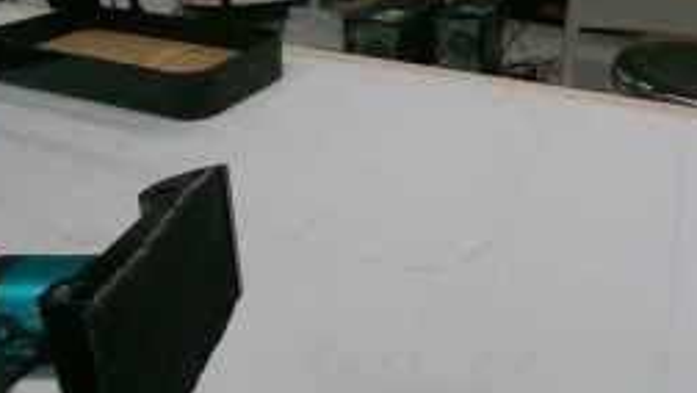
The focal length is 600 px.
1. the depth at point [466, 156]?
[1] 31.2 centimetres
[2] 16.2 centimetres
1
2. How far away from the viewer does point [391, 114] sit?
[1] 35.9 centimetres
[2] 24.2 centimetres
1
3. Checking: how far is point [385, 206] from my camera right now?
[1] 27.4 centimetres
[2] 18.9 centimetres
1
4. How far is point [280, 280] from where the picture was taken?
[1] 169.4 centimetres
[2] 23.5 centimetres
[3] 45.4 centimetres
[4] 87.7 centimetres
2
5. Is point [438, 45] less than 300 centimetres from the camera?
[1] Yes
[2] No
1
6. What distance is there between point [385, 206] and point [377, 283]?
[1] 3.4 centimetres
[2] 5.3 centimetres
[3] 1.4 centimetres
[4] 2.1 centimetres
2
